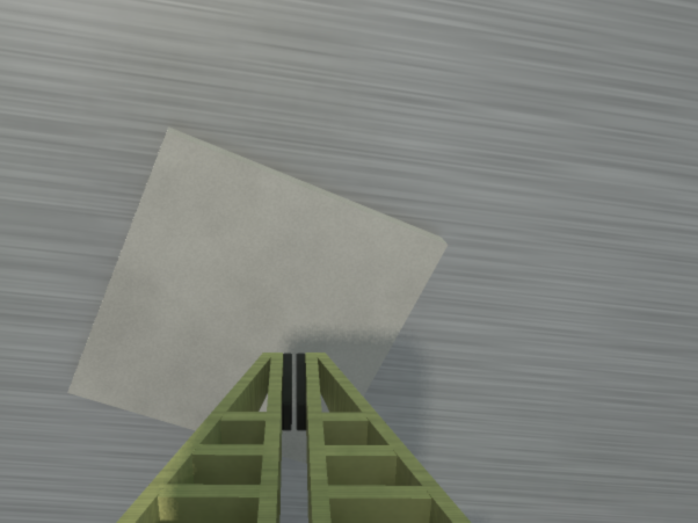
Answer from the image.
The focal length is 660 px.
Q: State the lateral offset of the tile at column 245, row 287 with respect to the gripper tips. Reply in plain English.
A: To line the gripper up with the tile at column 245, row 287, it needs to move 1.6 centimetres to the left.
Q: my fingertips and the point at column 6, row 122, less than 20 centimetres apart?
A: Yes.
Q: Compute the depth of the tile at column 245, row 287 in camera coordinates. Reply in plain English.
A: The tile at column 245, row 287 lies at roughly 21.3 centimetres from the camera.
Q: Calculate the gripper-frame translation, excluding approach, that aligns the gripper with the point at column 480, row 57. Reply in plain English.
A: Along its own axes, the gripper should go toward the point at column 480, row 57 by 5.6 centimetres to the right and 3.9 centimetres up.
Q: How far is the point at column 480, row 57 from me, looking through this camera? Reply in plain English.
A: The point at column 480, row 57 has a depth from the camera of 19.9 centimetres.
